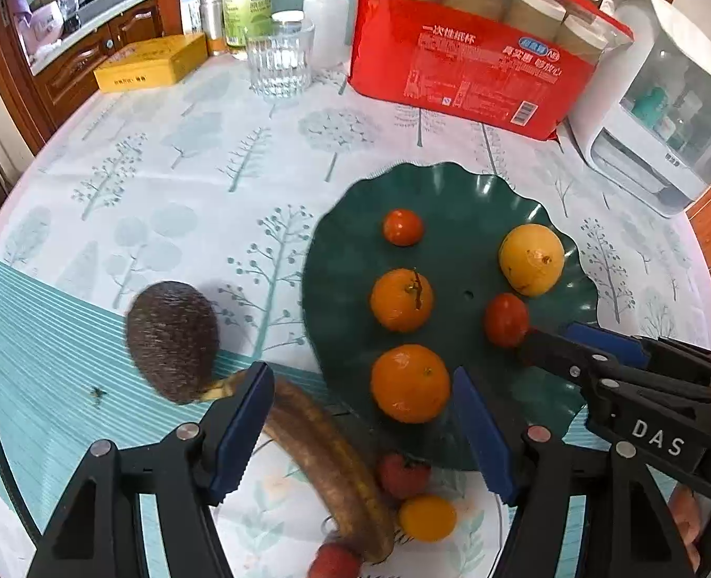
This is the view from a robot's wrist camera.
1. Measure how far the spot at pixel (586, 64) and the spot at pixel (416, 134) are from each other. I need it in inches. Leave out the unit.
9.1
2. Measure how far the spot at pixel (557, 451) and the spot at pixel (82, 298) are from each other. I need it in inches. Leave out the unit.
12.5
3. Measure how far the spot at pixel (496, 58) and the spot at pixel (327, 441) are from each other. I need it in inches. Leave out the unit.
14.9
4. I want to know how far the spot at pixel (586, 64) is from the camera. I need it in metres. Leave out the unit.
0.223
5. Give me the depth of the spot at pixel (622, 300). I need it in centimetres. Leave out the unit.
25.7
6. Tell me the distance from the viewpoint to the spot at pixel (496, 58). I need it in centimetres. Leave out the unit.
25.5
